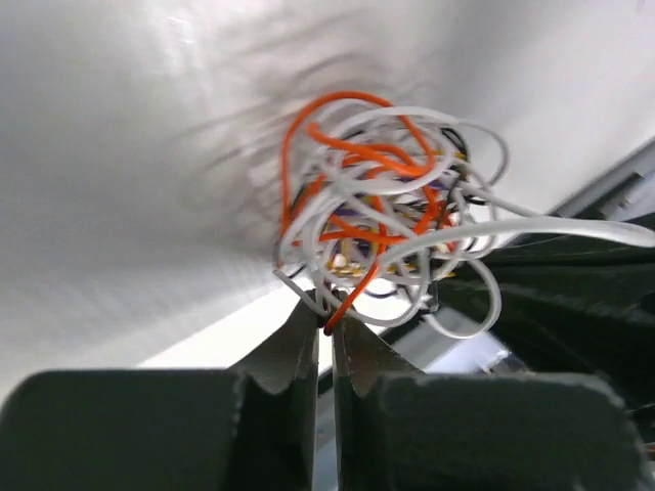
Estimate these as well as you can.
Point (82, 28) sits 6.5 cm from the camera.
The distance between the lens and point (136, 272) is 10.7 cm.
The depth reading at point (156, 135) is 8.5 cm.
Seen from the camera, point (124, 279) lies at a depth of 10.6 cm.
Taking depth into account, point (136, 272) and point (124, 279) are 0.4 cm apart.
